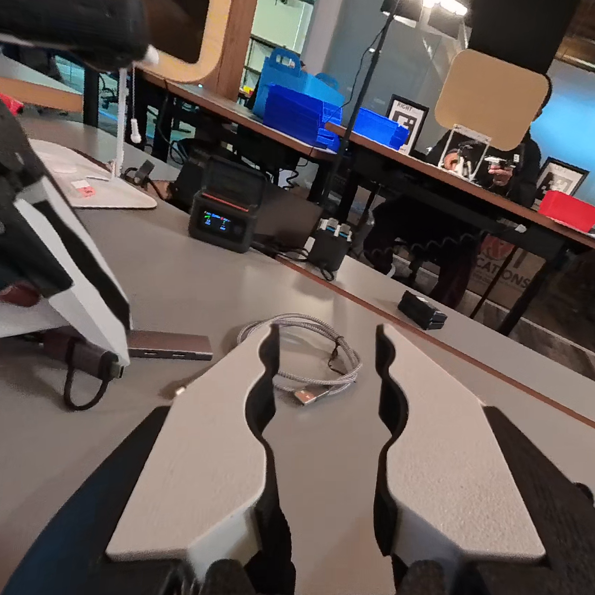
The screen located at (222, 220) — depth? Answer: Roughly 49.5 cm.
Which one is less deep in the scene, the coil located at (316, 364) or the hub located at (172, 344)? Answer: The hub.
Does point (184, 374) lie farther from the camera than point (458, 441)? Reply YES or NO. Answer: YES.
what depth is the small black box located at (421, 309) at Answer: Roughly 50.1 cm.
Say the depth of point (137, 106). Answer: Roughly 232.9 cm.
Need depth of point (414, 282) from the camera. Answer: Roughly 265.8 cm.
How far into the scene is point (103, 433), counting from the camera? Answer: Roughly 20.6 cm.
Say which is nearer to the lens: point (530, 528) or point (122, 300). Answer: Point (530, 528).
